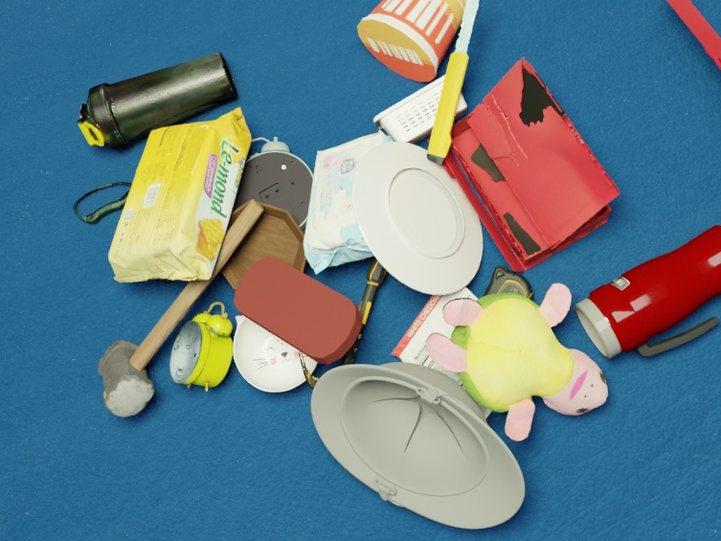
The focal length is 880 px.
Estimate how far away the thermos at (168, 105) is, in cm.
124.5
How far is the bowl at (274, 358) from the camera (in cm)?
114.7
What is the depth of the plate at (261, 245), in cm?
115.7
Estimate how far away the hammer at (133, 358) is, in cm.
113.6
